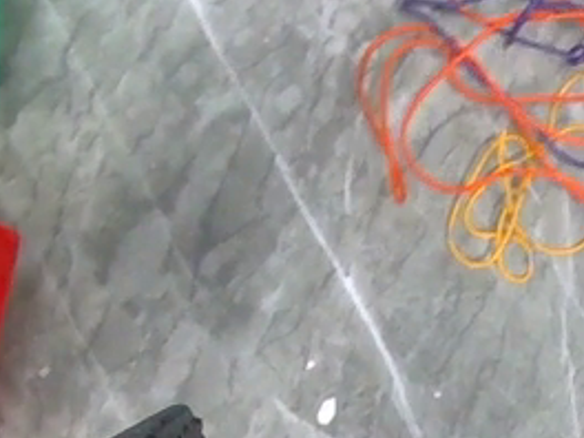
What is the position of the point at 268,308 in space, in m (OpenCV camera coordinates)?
(-0.006, 0.028, 0.299)

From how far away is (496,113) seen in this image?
33.2cm

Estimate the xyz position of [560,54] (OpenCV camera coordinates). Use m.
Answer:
(0.098, -0.060, 0.344)

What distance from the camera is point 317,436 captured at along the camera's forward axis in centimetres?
29.6

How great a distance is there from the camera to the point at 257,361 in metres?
0.295

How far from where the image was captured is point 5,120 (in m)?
0.288

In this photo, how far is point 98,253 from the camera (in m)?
0.288

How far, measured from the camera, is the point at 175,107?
301mm

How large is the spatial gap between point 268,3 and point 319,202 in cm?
6.4

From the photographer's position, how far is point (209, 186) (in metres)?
0.300

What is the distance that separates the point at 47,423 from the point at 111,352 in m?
0.026

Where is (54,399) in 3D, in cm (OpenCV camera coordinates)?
(-6.4, 5.0, 27.8)

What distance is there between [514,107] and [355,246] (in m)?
0.079

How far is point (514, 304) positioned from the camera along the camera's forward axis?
1.057 ft

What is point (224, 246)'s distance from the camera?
0.979 ft

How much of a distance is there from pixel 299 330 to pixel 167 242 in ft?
0.155

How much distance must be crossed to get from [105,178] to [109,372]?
0.056 meters

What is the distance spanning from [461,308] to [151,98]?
117mm
